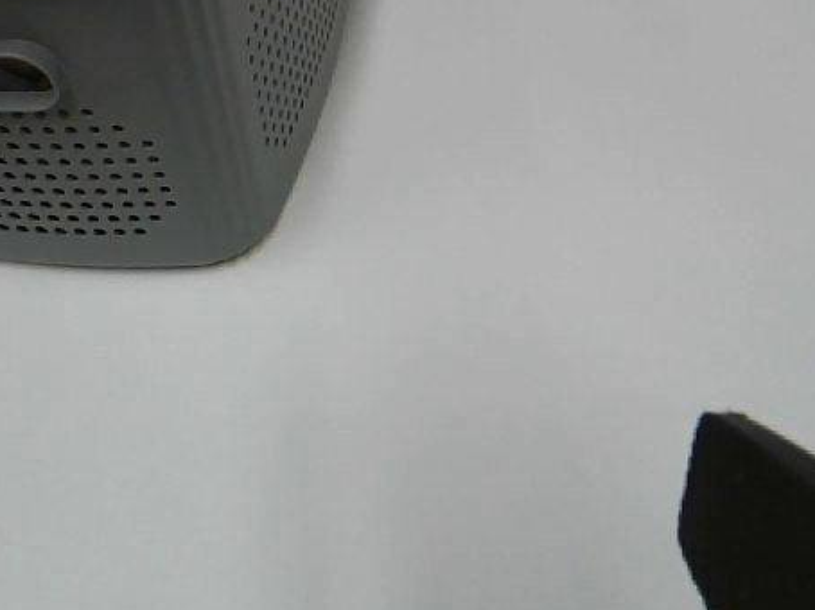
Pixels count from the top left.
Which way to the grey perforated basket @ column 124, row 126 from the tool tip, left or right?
left
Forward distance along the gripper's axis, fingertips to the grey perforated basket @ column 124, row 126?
27.6 centimetres
